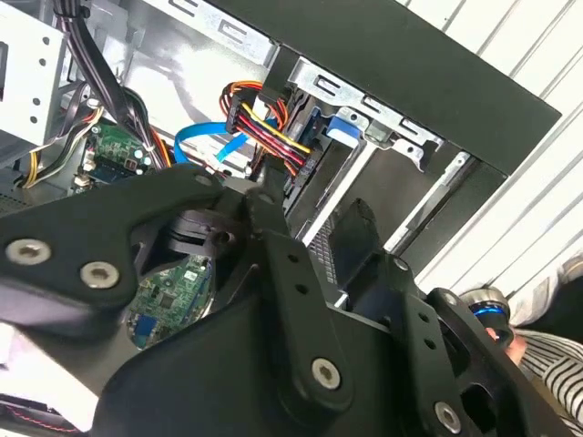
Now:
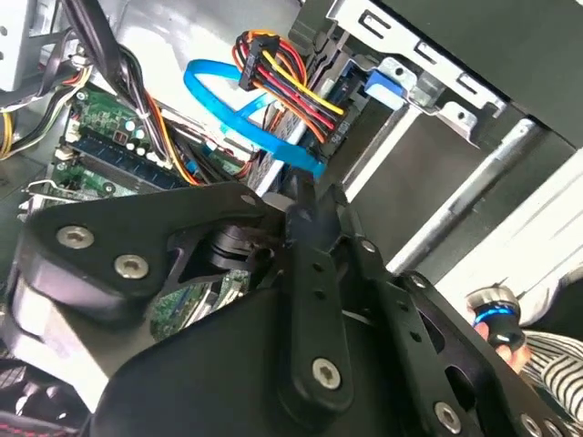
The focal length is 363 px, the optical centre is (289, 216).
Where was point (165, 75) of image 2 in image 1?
[168, 107]
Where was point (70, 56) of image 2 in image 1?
[85, 98]
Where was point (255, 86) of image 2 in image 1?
[238, 130]
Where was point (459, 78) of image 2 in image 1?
[401, 123]
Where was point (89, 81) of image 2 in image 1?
[102, 117]
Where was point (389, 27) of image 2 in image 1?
[339, 87]
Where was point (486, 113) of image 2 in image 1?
[429, 148]
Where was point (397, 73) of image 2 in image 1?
[352, 118]
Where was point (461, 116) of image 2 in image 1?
[410, 149]
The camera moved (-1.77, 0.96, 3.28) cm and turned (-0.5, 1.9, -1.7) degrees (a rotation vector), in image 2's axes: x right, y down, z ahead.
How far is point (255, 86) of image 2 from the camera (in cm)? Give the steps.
Same point in image 1: (238, 130)
Lens distortion: small
Without the rotation = (238, 130) rotated by (0.5, -1.9, 1.7) degrees = (228, 125)
Parallax in y = 125 - 86 = 39 px
Pixels from centre = 125 - 216 = -91 px
Depth = (focal length · move down - pixels from centre · move ahead) / parallax = (363 · 0.96 - (-91) · 3.28) / 39 = (348.48 - (-298.48)) / 39 = 646.96 / 39 = 16.6 cm
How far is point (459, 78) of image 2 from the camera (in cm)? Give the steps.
Same point in image 1: (401, 123)
Lens distortion: small
Without the rotation = (401, 123) rotated by (0.5, -1.9, 1.7) degrees = (391, 124)
Parallax in x = 391 - 459 = -68 px
Pixels from centre = 391 - 289 = 102 px
Depth = (focal length · move right - pixels from centre · move ahead) / parallax = (363 · (-1.77) - 102 · 3.28) / (-68) = (-642.51 - 334.56) / (-68) = -977.07 / (-68) = 14.4 cm
